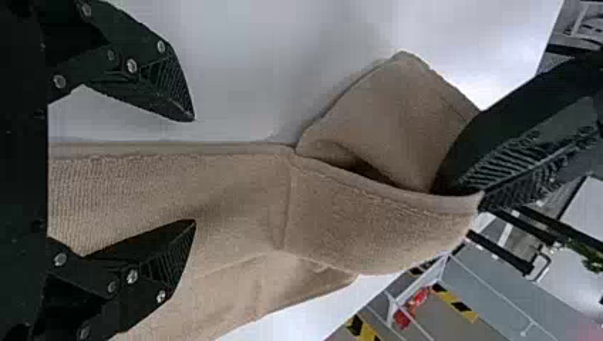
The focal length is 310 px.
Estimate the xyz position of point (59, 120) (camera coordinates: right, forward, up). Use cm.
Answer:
(-13.3, 16.4, 2.6)

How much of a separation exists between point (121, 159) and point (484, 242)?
88.72 inches

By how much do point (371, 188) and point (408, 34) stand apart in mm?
194

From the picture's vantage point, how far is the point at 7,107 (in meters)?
0.093

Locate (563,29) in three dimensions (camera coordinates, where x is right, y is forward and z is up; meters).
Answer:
(2.464, 2.930, 1.341)

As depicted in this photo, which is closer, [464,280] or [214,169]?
[214,169]

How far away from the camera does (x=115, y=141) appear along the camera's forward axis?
186mm

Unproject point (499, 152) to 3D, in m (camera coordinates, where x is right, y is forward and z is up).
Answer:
(0.099, 0.156, 0.008)

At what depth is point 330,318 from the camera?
1.652 ft

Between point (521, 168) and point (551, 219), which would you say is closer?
point (521, 168)

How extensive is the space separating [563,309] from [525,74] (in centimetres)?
234.2

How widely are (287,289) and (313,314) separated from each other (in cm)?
11.5

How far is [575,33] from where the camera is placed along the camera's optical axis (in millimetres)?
2856

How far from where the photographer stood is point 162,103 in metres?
0.165

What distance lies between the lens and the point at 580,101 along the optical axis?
13.8 cm

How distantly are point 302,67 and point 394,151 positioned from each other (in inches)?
3.95

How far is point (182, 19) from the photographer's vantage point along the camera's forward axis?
0.586 ft

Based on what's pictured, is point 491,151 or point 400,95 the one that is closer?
point 491,151

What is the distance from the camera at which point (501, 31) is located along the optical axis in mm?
422

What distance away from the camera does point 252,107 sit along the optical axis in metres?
0.235

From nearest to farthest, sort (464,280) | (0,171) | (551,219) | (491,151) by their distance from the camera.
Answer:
(0,171), (491,151), (551,219), (464,280)

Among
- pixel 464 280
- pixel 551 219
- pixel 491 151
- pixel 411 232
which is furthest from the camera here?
pixel 464 280

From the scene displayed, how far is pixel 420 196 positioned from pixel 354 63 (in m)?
0.154
